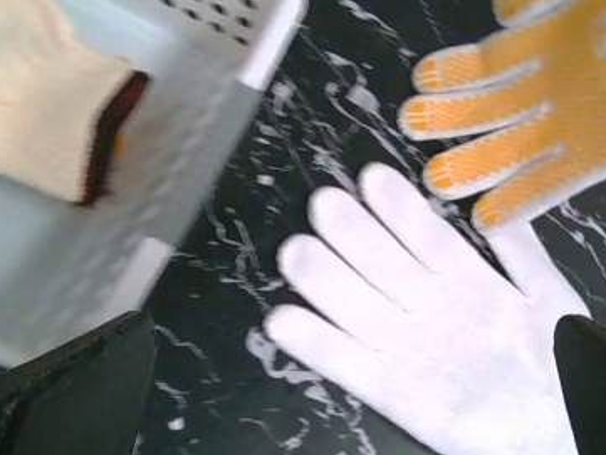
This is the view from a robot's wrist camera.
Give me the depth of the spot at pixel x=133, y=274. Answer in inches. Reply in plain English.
From the lens, the spot at pixel x=133, y=274 is about 10.1 in away.
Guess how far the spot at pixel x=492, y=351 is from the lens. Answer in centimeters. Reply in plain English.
In this image, the depth of the spot at pixel x=492, y=351 is roughly 35.3 cm.
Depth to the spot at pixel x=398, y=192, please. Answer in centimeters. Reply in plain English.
Looking through the camera, the spot at pixel x=398, y=192 is about 37.2 cm away.
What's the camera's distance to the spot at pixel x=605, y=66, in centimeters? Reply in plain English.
The distance from the camera to the spot at pixel x=605, y=66 is 32.2 cm.
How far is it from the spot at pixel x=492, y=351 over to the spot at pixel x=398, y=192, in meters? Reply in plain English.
The Euclidean distance from the spot at pixel x=492, y=351 to the spot at pixel x=398, y=192 measures 0.103 m.
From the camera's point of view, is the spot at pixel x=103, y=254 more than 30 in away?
No
